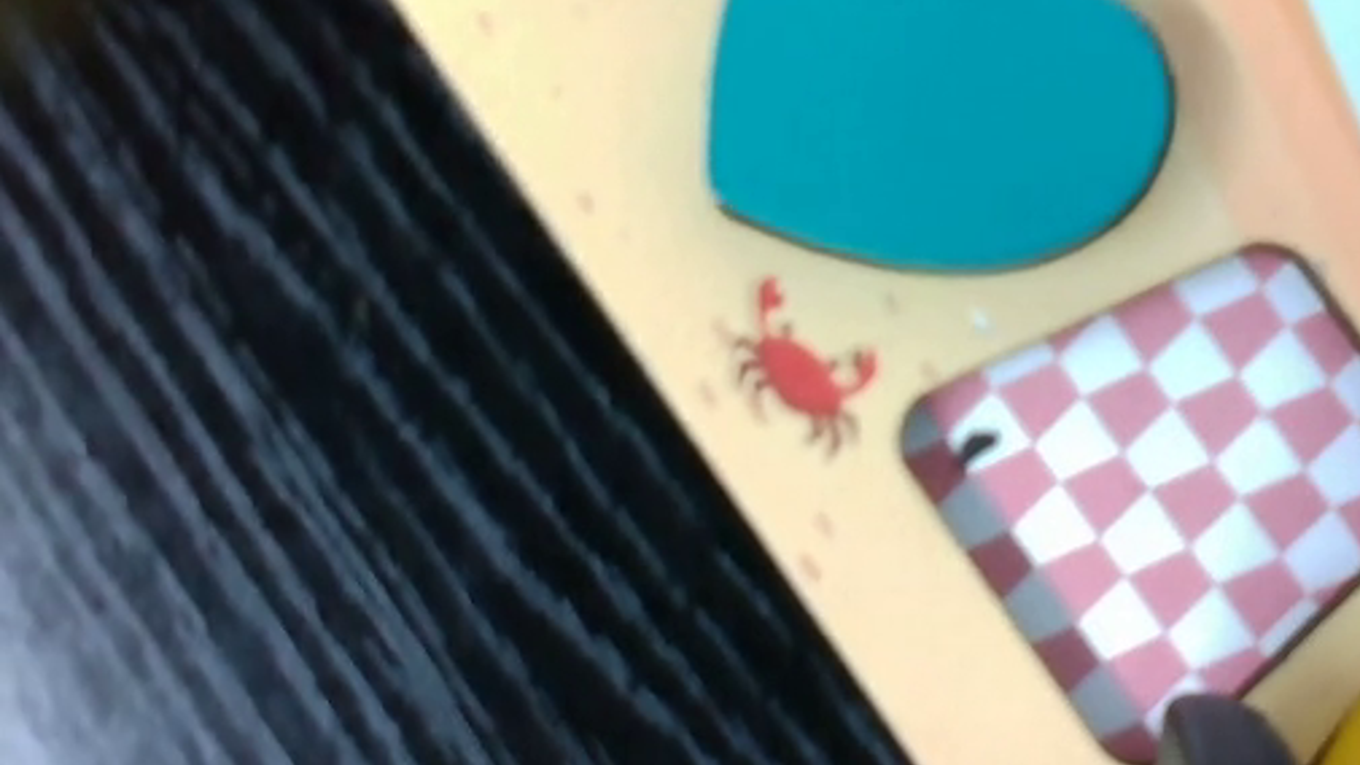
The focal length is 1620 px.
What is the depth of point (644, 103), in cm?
13.4
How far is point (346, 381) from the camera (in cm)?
13.7
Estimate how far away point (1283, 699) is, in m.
0.130
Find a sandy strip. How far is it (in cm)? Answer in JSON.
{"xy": [650, 168], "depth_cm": 13.4}
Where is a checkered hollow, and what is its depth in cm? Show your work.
Position in the image: (1172, 491)
Opposite edges: (1079, 326), (1297, 640)
Apparent size = sqrt((1297 - 1079)**2 + (640 - 326)**2) = 382 px
Physical size ~ 3.0 cm
Depth = focal length * physical size / apparent size = 1620 * 3.0 / 382 = 12.7 cm
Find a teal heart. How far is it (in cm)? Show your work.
Position in the image: (930, 33)
Opposite edges: (717, 30), (1151, 30)
Apparent size = 1151 - 717 = 434 px
Physical size ~ 3.4 cm
Depth = focal length * physical size / apparent size = 1620 * 3.4 / 434 = 12.7 cm
